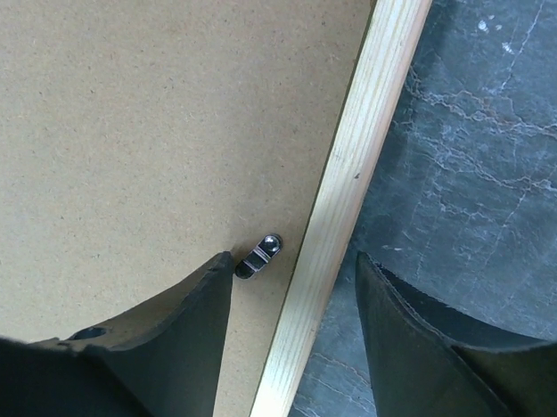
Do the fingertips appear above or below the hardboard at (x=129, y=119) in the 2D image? below
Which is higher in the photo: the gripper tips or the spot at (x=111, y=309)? the gripper tips
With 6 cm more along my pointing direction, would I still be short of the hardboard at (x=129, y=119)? nope
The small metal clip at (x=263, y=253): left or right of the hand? left
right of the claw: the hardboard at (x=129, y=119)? nope
